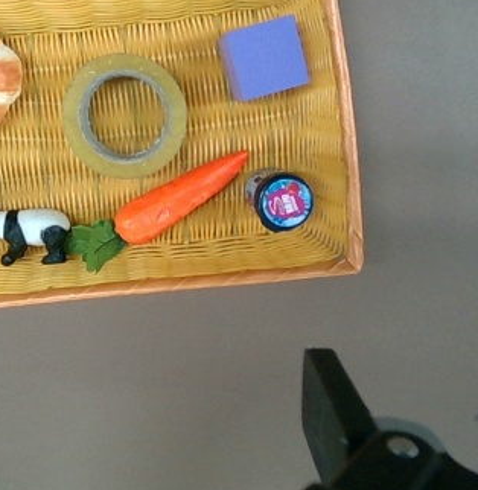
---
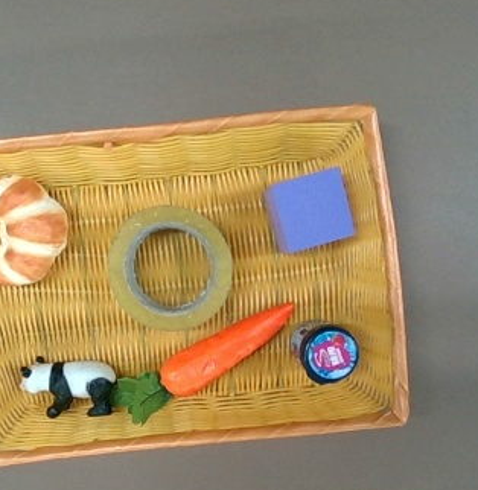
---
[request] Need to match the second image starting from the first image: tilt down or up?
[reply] up
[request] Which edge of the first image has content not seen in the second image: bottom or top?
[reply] bottom
